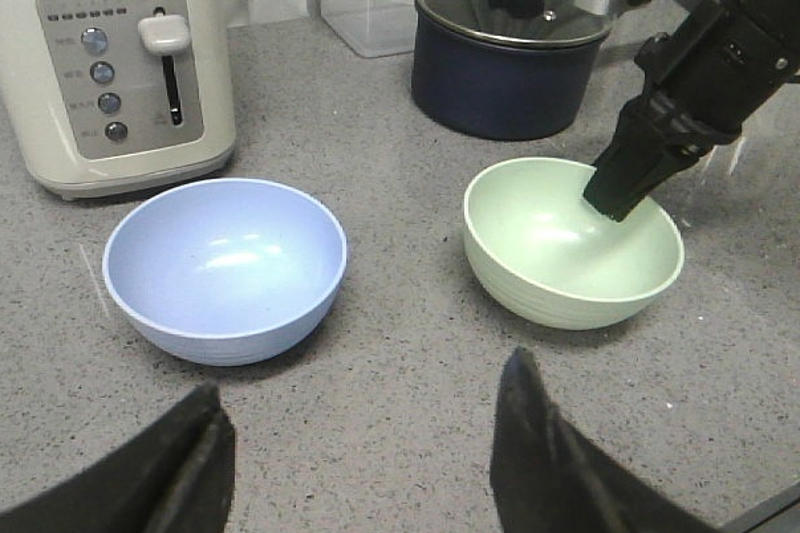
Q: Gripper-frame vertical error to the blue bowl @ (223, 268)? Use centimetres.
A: The up/down move of the end effector in its own frame that lines it up with the blue bowl @ (223, 268) is 6.1 cm down.
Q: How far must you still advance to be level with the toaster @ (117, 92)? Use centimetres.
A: About 33.7 cm, forward only.
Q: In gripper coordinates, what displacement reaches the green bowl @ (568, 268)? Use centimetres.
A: You'd move 13.7 cm right, 7.1 cm down and 32.9 cm forward.
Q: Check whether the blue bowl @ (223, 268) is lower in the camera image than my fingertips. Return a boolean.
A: False.
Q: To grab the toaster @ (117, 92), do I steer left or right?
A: My answer: left.
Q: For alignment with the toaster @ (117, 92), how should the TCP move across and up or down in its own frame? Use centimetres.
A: The alignment correction needed for the toaster @ (117, 92) in the gripper's frame is 15.8 cm left and 4.4 cm up.
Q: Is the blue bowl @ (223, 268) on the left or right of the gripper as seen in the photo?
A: Left, that's it.
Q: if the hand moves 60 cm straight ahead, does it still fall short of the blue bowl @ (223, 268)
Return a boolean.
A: False
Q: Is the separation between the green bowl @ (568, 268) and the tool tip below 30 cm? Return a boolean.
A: False
